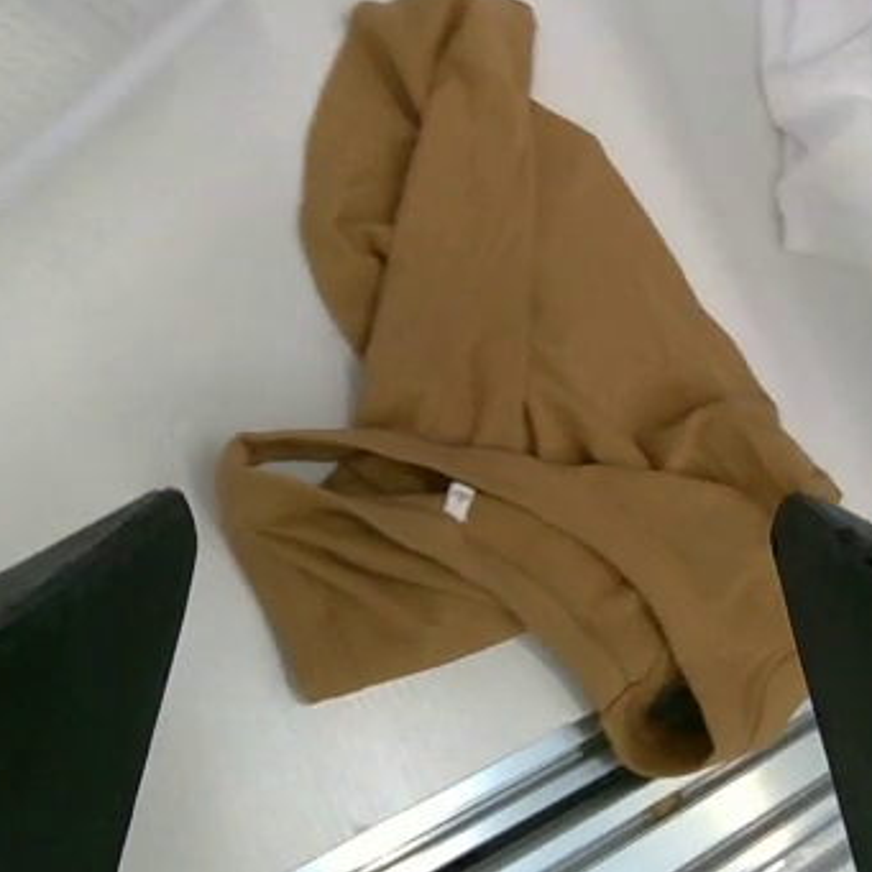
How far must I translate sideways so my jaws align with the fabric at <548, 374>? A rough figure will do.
0.02 metres right.
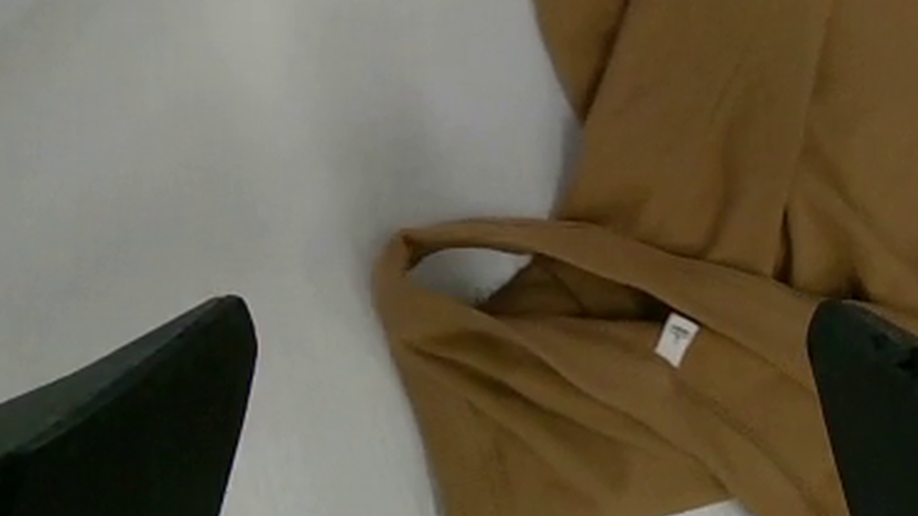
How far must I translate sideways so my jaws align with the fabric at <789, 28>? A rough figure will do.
0.08 metres right.
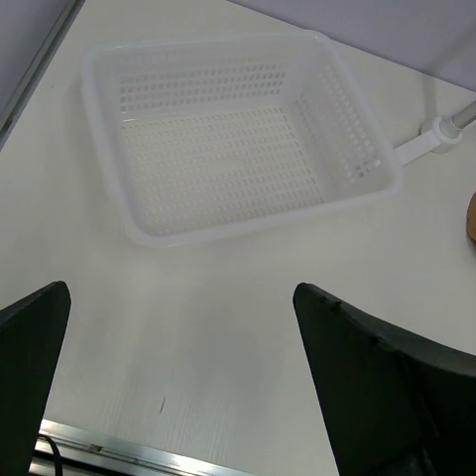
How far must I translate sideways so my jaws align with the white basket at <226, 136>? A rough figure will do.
0.05 metres right.
